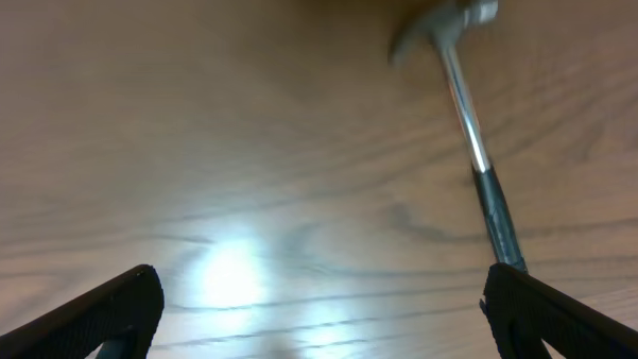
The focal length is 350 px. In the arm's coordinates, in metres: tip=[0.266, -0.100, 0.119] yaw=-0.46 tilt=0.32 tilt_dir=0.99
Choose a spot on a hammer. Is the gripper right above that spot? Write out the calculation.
Hammer: at (454, 15)
Going straight down, the gripper lands at: (309, 197)
Gap right in the image ≈ 0.082 m
Gap up in the image ≈ 0.110 m
Image right, in the arm's axes = (cos(yaw), sin(yaw)) = (cos(-0.46), sin(-0.46)) = (0.896, -0.444)
Image up, in the arm's axes = (-sin(yaw), cos(yaw)) = (0.444, 0.896)
Move = gap right · image right + gap up · image up = 0.082 · (0.896, -0.444) + 0.110 · (0.444, 0.896) = (0.122, 0.062) m
Goal = tip + move = (0.266, -0.100) + (0.122, 0.062) = (0.388, -0.038) m
Length of the move = √(0.122² + 0.062²) = 0.137 m
Lined up (within 0.02 m)? 0.137 ≥ 0.02, so no
